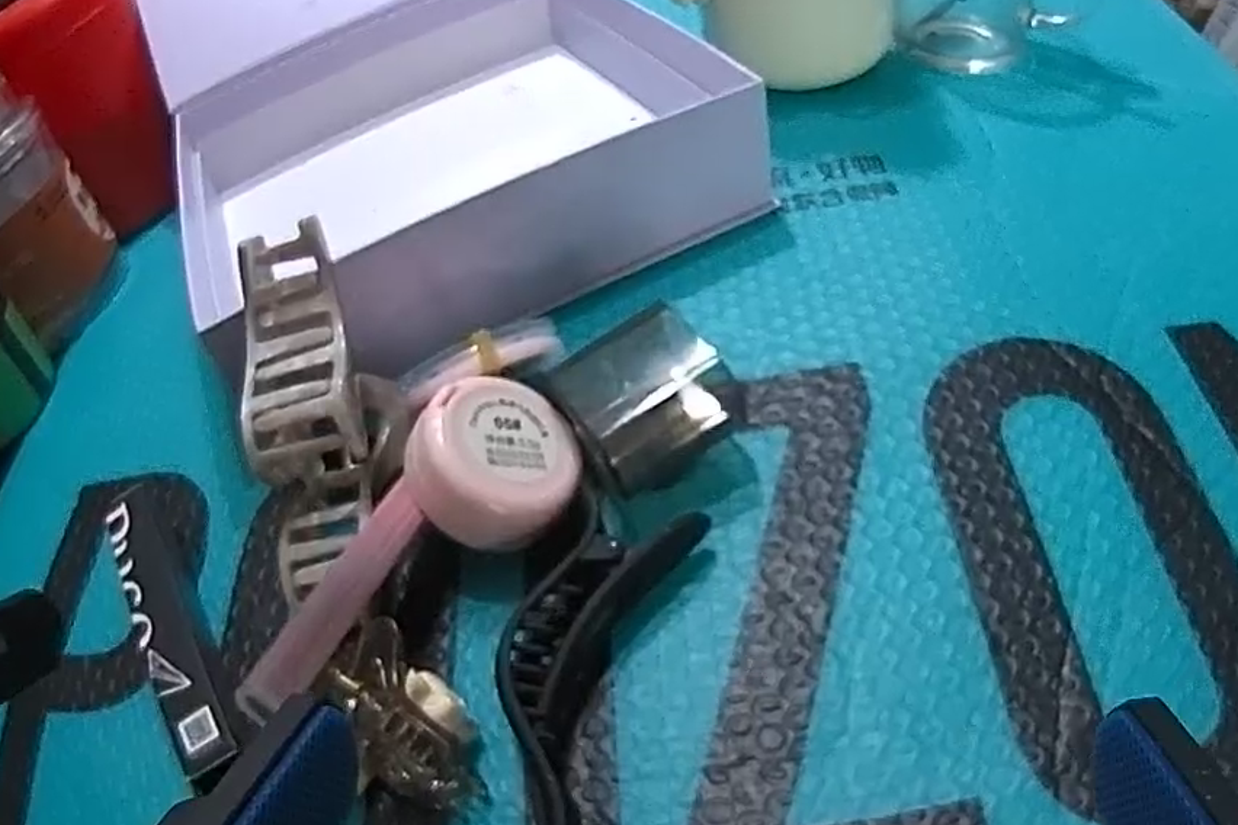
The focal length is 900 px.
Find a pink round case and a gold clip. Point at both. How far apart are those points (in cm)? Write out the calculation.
Pink round case: pixel (494, 465), depth ≈ 23.6 cm
Gold clip: pixel (404, 726), depth ≈ 19.5 cm
Difference across the image ≈ 6.3 cm
Depth difference = 23.6 - 19.5 = 4.1 cm
Total distance = sqrt(difference across the image^2 + depth difference^2) = sqrt(6.3^2 + 4.1^2) = 7.5 cm
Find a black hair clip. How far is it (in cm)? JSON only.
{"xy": [586, 654], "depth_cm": 22.2}
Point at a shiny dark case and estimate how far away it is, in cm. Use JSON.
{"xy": [644, 407], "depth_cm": 24.6}
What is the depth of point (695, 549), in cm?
25.2
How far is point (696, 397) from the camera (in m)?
0.249
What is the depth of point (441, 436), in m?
0.232
